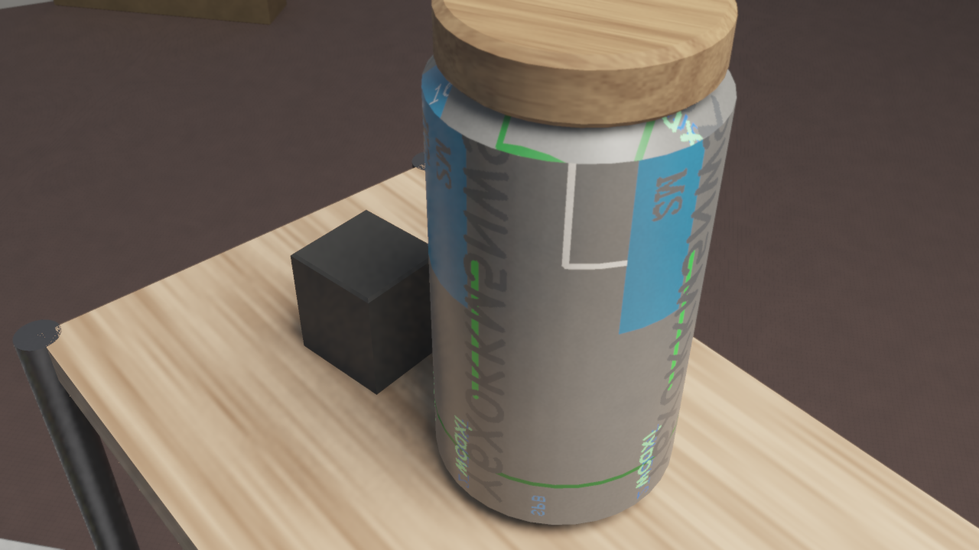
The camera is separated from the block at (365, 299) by 27.7 cm.
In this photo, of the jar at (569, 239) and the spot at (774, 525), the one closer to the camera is the jar at (569, 239).
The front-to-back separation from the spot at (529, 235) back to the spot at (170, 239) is 208.1 cm.
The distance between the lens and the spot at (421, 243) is 29.6 cm.
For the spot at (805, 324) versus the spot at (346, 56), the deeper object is the spot at (346, 56).
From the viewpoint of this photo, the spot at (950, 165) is 254.2 cm away.
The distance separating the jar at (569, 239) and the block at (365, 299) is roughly 9.4 cm.
